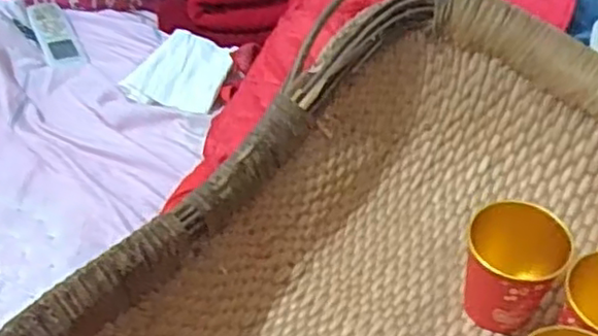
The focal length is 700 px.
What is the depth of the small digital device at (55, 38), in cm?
97.0
